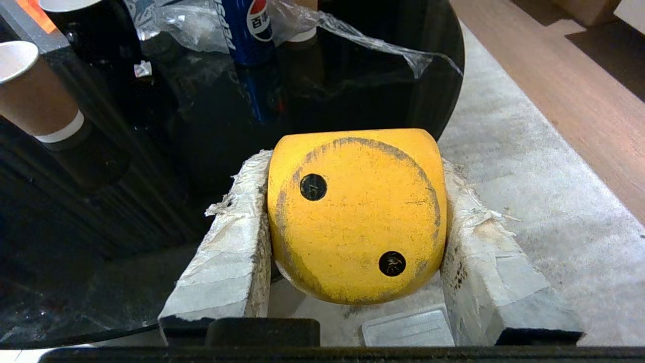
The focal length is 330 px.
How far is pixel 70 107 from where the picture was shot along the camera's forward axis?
15.27 inches

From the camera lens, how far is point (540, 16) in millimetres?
1242

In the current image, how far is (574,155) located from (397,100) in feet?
2.470

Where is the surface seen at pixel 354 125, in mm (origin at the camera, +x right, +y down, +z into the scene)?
(37, -67, 379)

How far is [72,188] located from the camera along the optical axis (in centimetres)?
35.0

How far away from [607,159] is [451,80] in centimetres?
75.0

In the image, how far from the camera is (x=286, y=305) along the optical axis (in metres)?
0.689

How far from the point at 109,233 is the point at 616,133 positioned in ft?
3.987

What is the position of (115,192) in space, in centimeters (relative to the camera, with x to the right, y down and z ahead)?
(-22.2, 1.1, 34.4)

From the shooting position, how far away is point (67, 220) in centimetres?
32.6

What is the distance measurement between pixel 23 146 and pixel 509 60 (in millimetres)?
1302

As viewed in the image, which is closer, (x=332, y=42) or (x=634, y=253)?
(x=332, y=42)

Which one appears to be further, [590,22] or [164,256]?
[590,22]

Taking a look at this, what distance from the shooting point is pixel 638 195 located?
0.791 metres

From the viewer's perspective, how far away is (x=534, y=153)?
875 millimetres

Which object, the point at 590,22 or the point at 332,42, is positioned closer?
the point at 332,42

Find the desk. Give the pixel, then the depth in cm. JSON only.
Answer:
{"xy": [151, 151], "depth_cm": 37.6}

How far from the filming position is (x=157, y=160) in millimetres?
367
